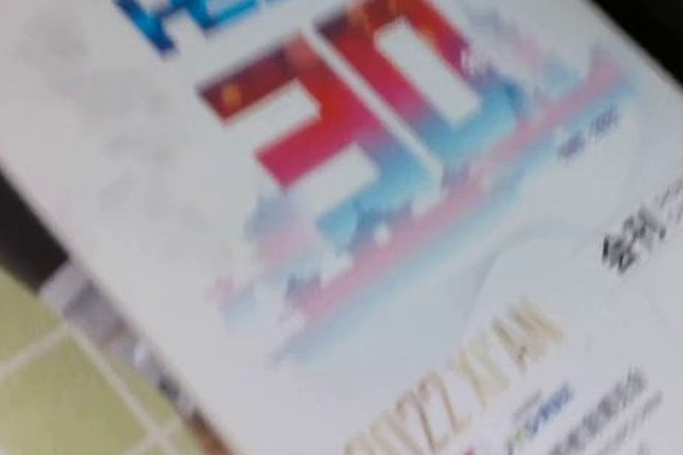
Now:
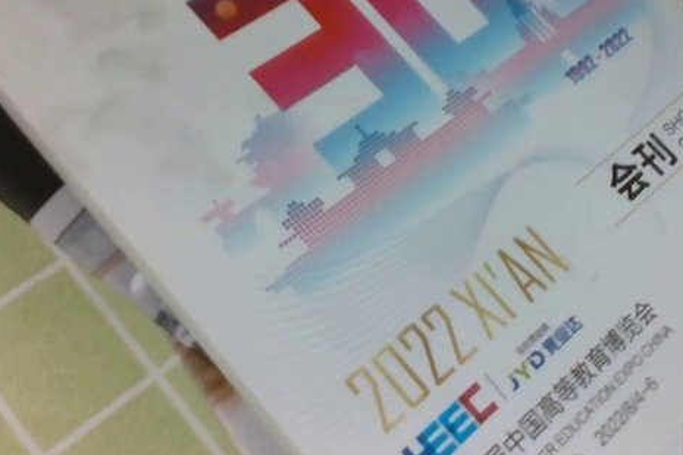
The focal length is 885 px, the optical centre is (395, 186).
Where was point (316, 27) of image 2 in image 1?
[316, 111]
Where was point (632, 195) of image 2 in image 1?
[623, 267]
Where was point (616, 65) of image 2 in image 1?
[606, 144]
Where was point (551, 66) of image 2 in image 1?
[543, 146]
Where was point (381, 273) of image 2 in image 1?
[378, 345]
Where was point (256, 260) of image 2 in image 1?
[257, 333]
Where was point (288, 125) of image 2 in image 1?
[289, 204]
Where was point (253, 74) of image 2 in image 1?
[255, 155]
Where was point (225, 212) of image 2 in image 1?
[227, 288]
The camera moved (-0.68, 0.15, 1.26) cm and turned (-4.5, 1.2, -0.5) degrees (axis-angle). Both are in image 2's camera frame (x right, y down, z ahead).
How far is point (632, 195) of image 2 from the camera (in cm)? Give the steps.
Same point in image 1: (623, 267)
Lens distortion: small
With the camera's turn undone = (623, 267) rotated by (4.5, -1.2, 0.5) degrees = (602, 199)
Shift in x = 602 - 632 = -30 px
Pixels from centre = 602 - 395 = 207 px
Depth = (focal length * move right - pixels from centre * move ahead) / shift = (885 * (-0.68) - 207 * 1.26) / (-30) = (-601.8 - 260.82) / (-30) = -862.62 / (-30) = 28.8 cm
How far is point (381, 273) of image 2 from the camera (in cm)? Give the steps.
Same point in image 1: (378, 345)
Lens distortion: small
With the camera's turn undone = (378, 345) rotated by (4.5, -1.2, 0.5) degrees = (359, 274)
Shift in x = 359 - 381 = -22 px
Pixels from centre = 359 - 395 = -36 px
Depth = (focal length * move right - pixels from centre * move ahead) / shift = (885 * (-0.68) - (-36) * 1.26) / (-22) = (-601.8 - (-45.36)) / (-22) = -556.44 / (-22) = 25.3 cm
